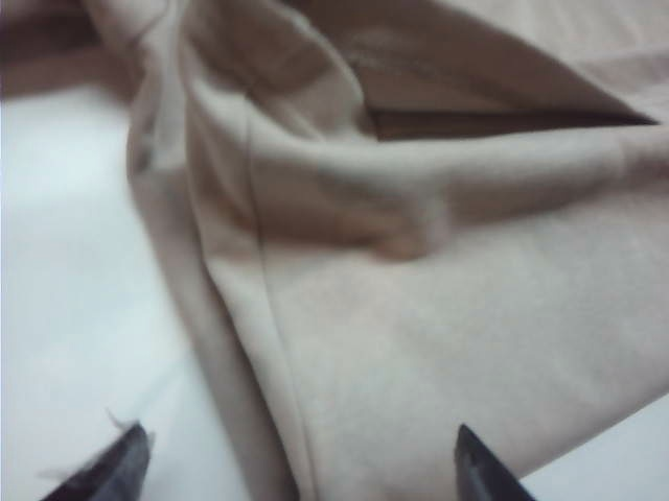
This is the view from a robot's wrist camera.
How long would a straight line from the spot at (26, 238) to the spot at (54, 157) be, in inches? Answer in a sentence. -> Measured point to point, the spot at (26, 238) and the spot at (54, 157) are 1.0 inches apart.
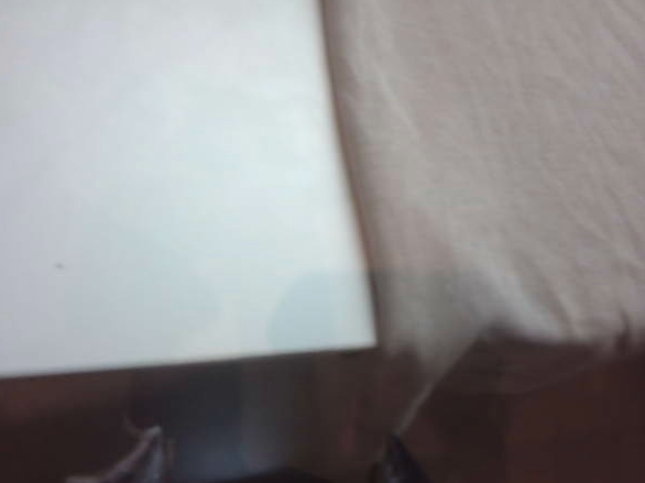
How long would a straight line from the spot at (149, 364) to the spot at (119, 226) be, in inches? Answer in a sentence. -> Measured point to point, the spot at (149, 364) and the spot at (119, 226) are 1.4 inches apart.
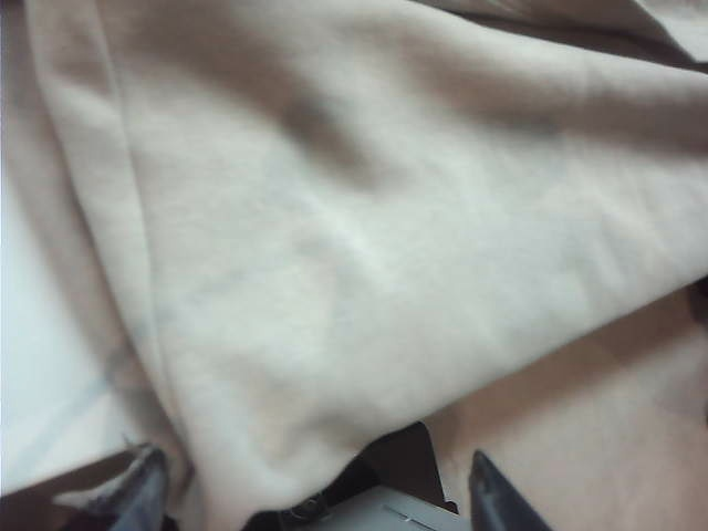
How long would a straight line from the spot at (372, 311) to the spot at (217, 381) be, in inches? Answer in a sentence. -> Measured point to point, the spot at (372, 311) and the spot at (217, 381) are 1.9 inches apart.
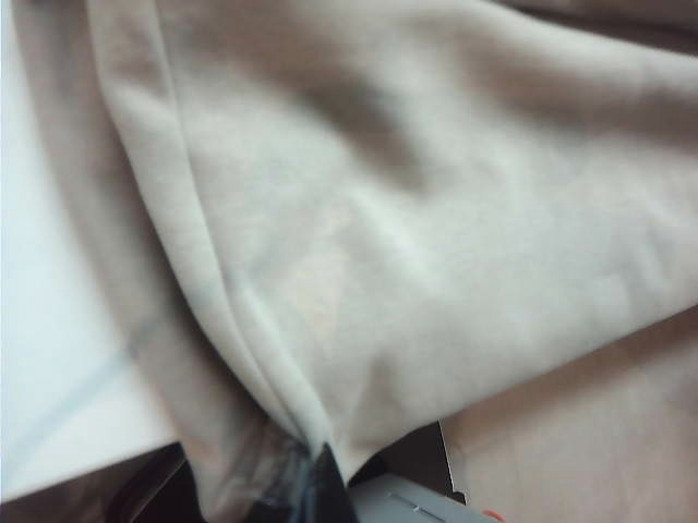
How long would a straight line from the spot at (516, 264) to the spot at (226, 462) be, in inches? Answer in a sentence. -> Measured point to point, the spot at (516, 264) and the spot at (226, 462) are 3.8 inches apart.
